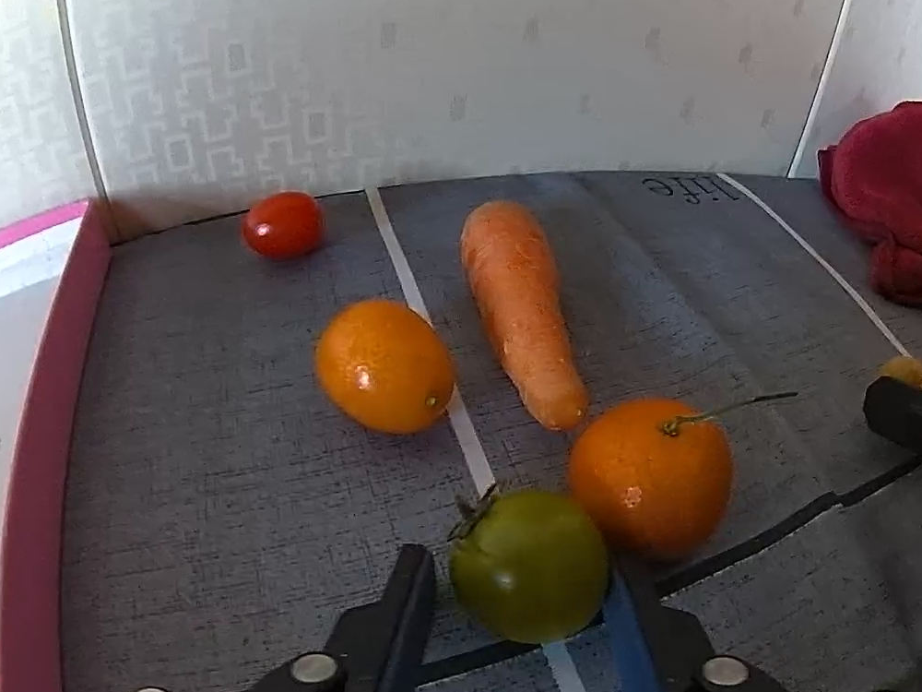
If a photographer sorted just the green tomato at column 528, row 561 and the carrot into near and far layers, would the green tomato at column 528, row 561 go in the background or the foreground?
The foreground

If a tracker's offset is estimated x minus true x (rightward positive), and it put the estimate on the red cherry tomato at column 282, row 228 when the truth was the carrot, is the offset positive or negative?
Negative

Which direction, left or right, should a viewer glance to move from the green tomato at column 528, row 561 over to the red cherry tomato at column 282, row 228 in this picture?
Left

